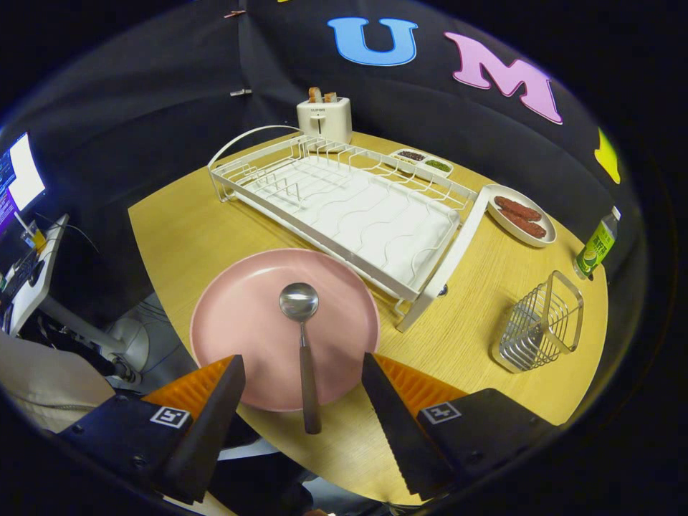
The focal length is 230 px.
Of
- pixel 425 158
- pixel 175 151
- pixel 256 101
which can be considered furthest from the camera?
pixel 256 101

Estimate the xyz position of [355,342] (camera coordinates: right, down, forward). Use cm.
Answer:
(1.4, 9.7, 22.3)

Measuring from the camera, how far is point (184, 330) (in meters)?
0.216

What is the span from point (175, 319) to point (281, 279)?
0.149m

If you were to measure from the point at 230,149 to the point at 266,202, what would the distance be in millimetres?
855

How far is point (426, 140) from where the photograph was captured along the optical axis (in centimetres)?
65.3

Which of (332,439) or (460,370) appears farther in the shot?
(460,370)

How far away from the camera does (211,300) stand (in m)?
0.229

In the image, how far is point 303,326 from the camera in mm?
230

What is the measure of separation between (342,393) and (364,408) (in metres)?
0.032

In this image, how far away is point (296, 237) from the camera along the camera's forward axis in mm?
330

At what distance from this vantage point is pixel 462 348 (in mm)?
229

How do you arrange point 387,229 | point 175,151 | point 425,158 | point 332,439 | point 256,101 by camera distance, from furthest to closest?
1. point 256,101
2. point 175,151
3. point 425,158
4. point 387,229
5. point 332,439

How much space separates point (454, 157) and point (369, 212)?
0.513m

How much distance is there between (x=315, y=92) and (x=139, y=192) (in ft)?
2.606

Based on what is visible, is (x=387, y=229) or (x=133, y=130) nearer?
(x=387, y=229)

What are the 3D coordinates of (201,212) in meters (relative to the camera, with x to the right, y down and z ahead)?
(-0.266, -0.104, 0.381)

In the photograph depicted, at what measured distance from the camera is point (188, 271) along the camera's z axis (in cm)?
28.2

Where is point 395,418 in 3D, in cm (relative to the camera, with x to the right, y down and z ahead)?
(2.7, 8.2, 8.0)

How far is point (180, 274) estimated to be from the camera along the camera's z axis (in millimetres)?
277

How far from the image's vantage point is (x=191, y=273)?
0.279 meters

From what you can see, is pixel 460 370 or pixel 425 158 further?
pixel 425 158

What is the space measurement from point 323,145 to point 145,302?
1.329m
